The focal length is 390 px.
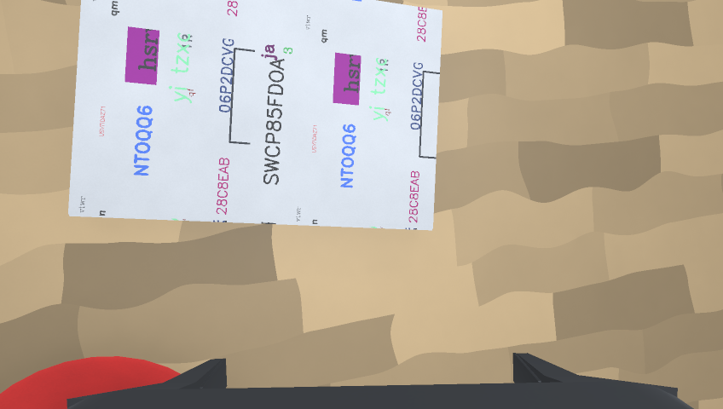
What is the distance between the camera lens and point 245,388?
0.09m

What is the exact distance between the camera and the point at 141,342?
24.0cm

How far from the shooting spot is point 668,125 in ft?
1.04

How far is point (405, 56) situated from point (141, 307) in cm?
22.5

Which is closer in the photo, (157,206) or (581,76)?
(157,206)

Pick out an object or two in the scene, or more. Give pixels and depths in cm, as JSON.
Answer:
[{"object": "book", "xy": [257, 112], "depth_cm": 23.1}]

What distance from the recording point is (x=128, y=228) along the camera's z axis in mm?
239

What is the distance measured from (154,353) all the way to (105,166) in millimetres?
116

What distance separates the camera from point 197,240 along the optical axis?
24.7 cm

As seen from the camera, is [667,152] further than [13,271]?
Yes

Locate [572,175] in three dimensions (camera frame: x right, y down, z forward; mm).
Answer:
(160, -22, 299)

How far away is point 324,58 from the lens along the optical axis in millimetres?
238

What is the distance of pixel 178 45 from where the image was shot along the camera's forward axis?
0.22 m

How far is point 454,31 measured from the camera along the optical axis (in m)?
0.28

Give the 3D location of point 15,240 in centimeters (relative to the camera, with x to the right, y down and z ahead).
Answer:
(-20.0, 2.1, 22.8)

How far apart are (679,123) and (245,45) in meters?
0.34

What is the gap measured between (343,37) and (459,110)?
9.7cm

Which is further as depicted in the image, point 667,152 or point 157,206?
point 667,152
